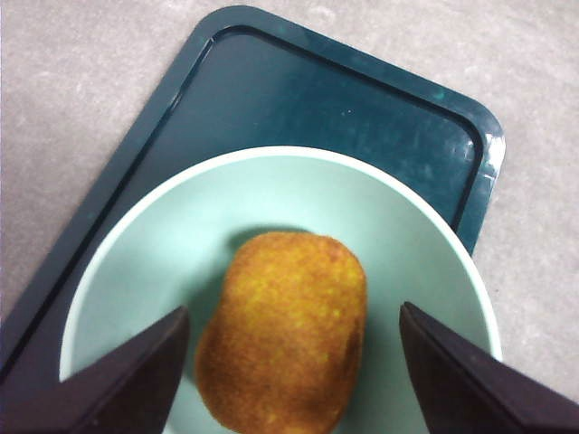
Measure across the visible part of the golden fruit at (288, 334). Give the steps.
True span ~ 5.2 cm
Edges: (207, 323), (361, 345)
Span in pixels = sqrt((361 - 207)**2 + (345 - 323)**2) = 156 px
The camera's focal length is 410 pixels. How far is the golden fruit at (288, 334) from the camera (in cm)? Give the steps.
Distance from the camera = focal length * true span / span in pixels = 410 * 5.2 / 156 = 13.7 cm
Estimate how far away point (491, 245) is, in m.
0.193
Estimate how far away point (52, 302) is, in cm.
17.2
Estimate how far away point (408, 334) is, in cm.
11.3
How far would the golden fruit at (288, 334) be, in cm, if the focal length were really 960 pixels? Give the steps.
Distance from the camera = focal length * true span / span in pixels = 960 * 5.2 / 156 = 32.0 cm
